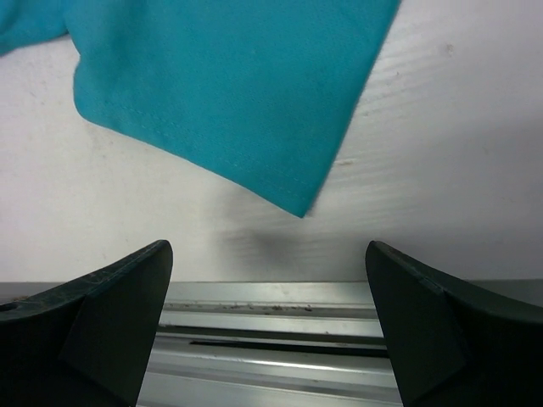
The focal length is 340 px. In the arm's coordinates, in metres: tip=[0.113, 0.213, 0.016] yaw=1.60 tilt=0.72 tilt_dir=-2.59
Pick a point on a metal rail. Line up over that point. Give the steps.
Metal rail: pixel (271, 318)
Where the gripper would land: (278, 231)
Error right in the picture ≈ -0.003 m
Error up in the picture ≈ -0.051 m
Picture right, in the arm's axes = (cos(yaw), sin(yaw)) = (cos(1.60), sin(1.60)) = (-0.029, 1.000)
Picture up, in the arm's axes = (-sin(yaw), cos(yaw)) = (-1.000, -0.029)
Move = error right × picture right + error up × picture up = -0.003 × (-0.029, 1.000) + (-0.051) × (-1.000, -0.029) = (0.051, -0.002) m
Target = tip + move = (0.113, 0.213) + (0.051, -0.002) = (0.164, 0.211) m
Distance to move = √(0.051² + (-0.002)²) = 0.051 m
Lined up to begin with (within 0.02 m)? 0.051 ≥ 0.02, so no
